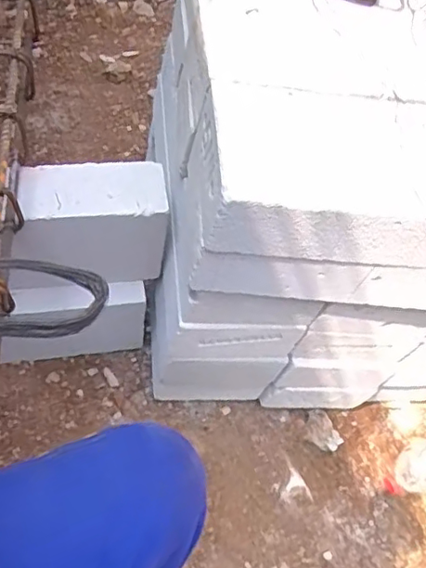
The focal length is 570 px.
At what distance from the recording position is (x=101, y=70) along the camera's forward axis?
148.8 centimetres

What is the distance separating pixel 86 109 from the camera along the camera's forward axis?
1.408 metres

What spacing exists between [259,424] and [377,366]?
0.257m

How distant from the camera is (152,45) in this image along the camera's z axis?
1564 millimetres

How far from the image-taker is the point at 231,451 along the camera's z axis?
108.6 centimetres

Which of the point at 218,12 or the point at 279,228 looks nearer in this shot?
the point at 279,228

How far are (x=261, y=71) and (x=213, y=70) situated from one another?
2.45 inches

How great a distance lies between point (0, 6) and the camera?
0.875 m

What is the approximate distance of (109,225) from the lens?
0.815 m

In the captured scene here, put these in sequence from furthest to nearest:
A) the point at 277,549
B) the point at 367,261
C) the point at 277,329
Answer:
the point at 277,549 → the point at 277,329 → the point at 367,261

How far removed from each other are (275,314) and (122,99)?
2.934ft

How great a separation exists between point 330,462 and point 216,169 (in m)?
0.724

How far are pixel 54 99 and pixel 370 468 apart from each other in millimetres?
1131

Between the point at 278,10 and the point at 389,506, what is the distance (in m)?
0.887

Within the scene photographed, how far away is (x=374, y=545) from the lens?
1.098 meters

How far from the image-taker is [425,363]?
101.0cm

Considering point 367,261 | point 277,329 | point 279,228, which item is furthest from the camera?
point 277,329

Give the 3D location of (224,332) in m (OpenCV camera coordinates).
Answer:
(0.015, 0.069, 0.866)

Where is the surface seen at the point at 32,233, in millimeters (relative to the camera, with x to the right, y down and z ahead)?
(-252, -70, 779)

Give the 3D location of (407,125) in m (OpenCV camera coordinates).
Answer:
(0.234, -0.191, 0.683)

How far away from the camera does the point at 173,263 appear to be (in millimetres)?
918

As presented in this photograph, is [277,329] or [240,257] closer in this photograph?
[240,257]
